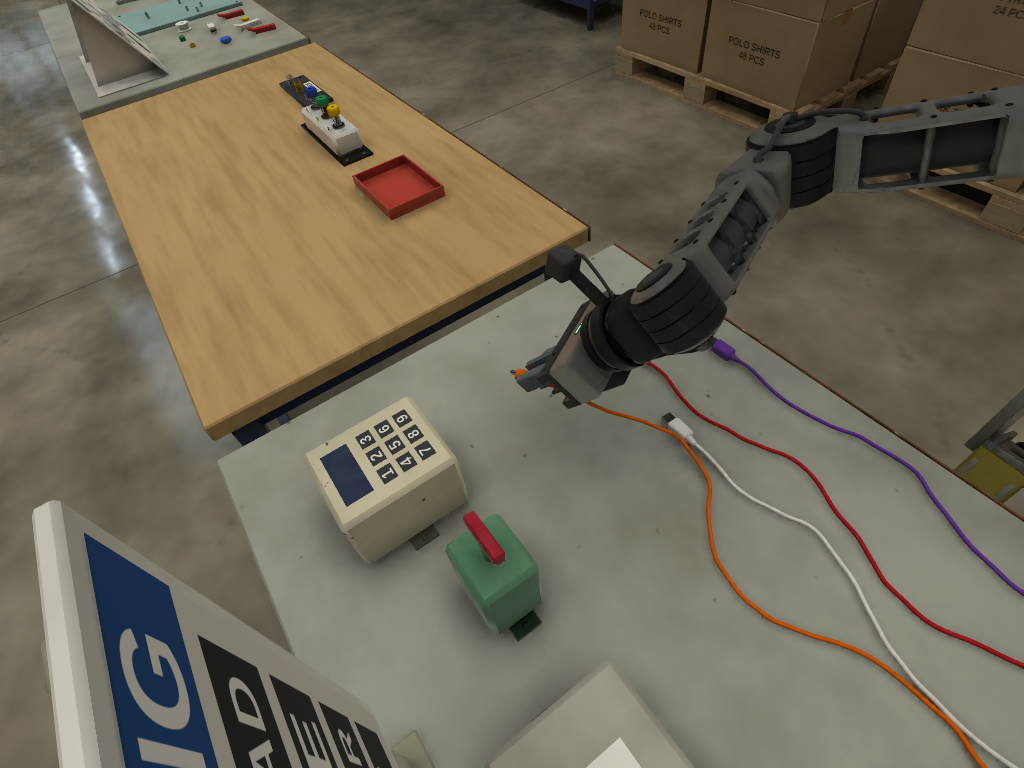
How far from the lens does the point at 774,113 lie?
257.2cm

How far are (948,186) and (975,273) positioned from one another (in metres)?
0.555

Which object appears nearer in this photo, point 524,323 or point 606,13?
point 524,323

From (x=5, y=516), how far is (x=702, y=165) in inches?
115.18

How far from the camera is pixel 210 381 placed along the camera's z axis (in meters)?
0.798

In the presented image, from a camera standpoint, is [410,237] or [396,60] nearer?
[410,237]

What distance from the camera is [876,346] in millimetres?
1795

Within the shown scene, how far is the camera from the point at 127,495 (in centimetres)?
171.9

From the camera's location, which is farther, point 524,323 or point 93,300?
point 93,300

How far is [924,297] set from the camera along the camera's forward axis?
6.261 feet

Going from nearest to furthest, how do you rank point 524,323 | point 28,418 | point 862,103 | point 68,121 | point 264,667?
point 264,667 → point 524,323 → point 28,418 → point 862,103 → point 68,121

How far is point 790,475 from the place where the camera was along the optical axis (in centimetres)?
61.5

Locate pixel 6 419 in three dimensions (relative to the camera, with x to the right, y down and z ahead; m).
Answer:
(-1.785, 0.125, 1.979)

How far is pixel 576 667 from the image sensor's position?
0.514 metres

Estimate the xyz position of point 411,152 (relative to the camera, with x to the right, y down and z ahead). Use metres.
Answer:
(-0.209, -0.481, 1.165)

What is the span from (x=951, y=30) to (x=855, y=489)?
217.1cm

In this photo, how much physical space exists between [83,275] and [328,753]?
2.962m

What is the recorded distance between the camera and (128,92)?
60.75 inches

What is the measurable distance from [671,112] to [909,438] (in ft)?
6.809

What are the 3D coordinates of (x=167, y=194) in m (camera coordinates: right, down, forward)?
(-0.711, -0.391, 1.156)

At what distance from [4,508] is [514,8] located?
4296 millimetres

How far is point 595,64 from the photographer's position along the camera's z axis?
3383 millimetres

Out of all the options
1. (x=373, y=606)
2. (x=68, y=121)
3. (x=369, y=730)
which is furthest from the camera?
(x=68, y=121)
